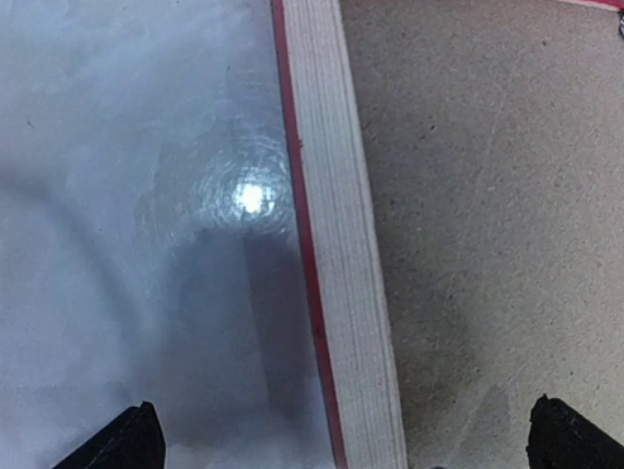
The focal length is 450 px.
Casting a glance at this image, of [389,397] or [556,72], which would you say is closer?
[389,397]

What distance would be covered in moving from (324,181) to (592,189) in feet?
0.29

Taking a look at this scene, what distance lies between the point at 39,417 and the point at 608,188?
18.7 cm

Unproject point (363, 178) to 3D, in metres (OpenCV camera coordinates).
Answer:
(0.012, -0.013, 0.101)

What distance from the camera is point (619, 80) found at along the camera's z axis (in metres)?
0.13

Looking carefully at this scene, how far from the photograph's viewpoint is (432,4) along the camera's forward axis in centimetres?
11.5

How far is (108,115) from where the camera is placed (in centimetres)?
11.2

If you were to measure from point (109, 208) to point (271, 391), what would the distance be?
0.07m

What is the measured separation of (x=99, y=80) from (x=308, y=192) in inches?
2.73

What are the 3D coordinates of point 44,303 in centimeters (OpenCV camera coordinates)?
(-7.3, 2.0, 10.7)

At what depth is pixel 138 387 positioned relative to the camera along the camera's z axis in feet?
0.36

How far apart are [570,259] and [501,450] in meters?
0.06

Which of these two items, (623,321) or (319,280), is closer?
(319,280)

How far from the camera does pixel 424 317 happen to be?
11.1 centimetres

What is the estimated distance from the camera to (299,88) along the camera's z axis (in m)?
0.10

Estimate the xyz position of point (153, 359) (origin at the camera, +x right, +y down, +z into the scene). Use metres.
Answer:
(-0.042, 0.033, 0.111)

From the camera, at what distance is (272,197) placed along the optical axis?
0.385 ft

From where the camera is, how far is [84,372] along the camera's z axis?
0.11 m

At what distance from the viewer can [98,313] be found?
0.11m

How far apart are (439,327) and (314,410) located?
41 mm
